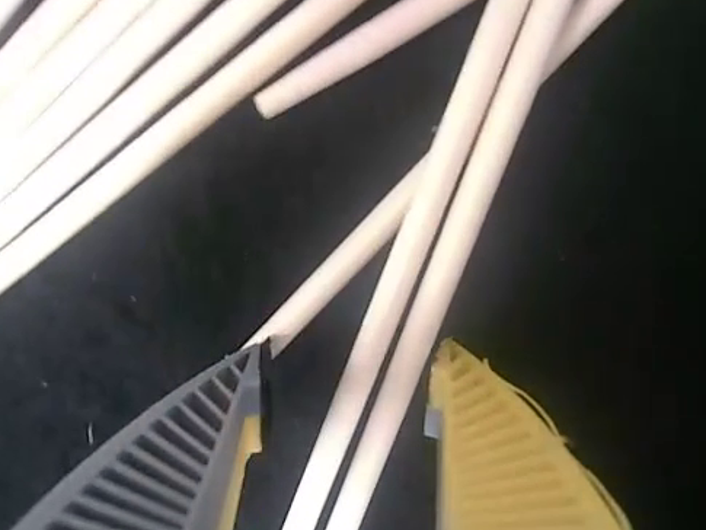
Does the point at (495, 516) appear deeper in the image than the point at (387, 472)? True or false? false
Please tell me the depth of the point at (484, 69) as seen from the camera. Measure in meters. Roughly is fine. 0.11 meters
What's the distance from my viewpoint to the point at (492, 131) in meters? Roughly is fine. 0.11 meters
